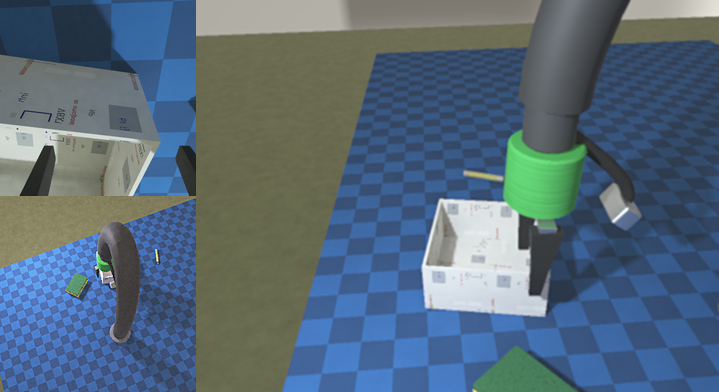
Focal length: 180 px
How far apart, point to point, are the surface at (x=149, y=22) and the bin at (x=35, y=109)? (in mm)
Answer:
Straight-line distance, the surface at (x=149, y=22) to the bin at (x=35, y=109): 88 millimeters.
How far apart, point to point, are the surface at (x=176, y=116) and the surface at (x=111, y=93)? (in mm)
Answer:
Straight-line distance, the surface at (x=176, y=116) to the surface at (x=111, y=93): 82 millimeters.
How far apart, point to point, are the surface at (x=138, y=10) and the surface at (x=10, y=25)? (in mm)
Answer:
Straight-line distance, the surface at (x=138, y=10) to the surface at (x=10, y=25): 83 millimeters.
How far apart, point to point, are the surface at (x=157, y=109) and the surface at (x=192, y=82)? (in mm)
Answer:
Straight-line distance, the surface at (x=157, y=109) to the surface at (x=192, y=82): 34 millimeters.
